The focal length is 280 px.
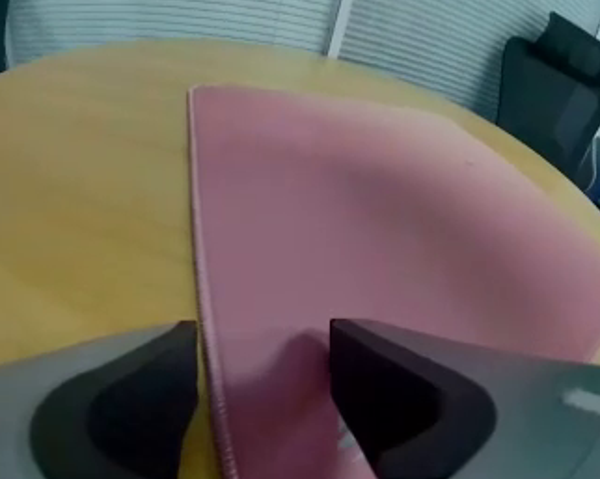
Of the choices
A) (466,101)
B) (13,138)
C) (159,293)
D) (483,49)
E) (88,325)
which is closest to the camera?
(88,325)

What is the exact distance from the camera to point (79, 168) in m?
0.157

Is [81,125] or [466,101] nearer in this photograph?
[81,125]

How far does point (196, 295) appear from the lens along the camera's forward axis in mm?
124

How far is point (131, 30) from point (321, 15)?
57.1 cm

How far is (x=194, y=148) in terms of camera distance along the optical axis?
0.672 ft

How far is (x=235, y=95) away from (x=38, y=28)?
2.902ft

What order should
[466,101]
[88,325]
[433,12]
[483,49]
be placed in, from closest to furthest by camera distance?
1. [88,325]
2. [433,12]
3. [483,49]
4. [466,101]

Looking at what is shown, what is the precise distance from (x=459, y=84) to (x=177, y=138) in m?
1.044

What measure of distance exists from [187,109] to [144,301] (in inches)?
8.92

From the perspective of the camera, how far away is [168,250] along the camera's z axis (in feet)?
0.447

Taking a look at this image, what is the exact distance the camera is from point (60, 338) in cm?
8.9

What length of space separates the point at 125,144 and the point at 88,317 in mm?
152

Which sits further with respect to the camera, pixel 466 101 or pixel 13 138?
pixel 466 101

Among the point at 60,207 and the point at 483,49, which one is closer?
the point at 60,207

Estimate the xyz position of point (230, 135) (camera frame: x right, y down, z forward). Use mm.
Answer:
(-61, -92, 231)

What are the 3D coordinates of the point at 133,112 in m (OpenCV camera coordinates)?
(-0.165, -0.123, 0.229)

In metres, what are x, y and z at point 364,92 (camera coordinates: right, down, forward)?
(0.125, -0.265, 0.469)

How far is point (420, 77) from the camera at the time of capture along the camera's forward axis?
2.712 feet

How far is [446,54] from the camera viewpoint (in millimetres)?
774

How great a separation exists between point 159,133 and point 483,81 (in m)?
1.132

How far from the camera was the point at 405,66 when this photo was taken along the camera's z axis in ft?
2.605

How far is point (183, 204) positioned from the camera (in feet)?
0.533
